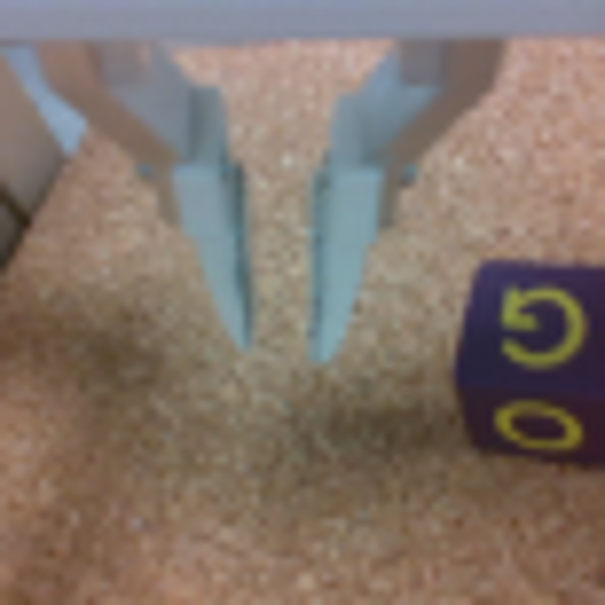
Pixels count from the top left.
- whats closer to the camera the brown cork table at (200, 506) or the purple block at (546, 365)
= purple block
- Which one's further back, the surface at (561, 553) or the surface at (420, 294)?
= surface at (420, 294)
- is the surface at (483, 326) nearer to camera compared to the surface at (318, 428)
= Yes.
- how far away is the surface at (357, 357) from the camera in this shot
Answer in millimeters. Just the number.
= 235
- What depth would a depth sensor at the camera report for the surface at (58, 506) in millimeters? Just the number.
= 230
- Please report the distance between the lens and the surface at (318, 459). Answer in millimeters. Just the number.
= 220
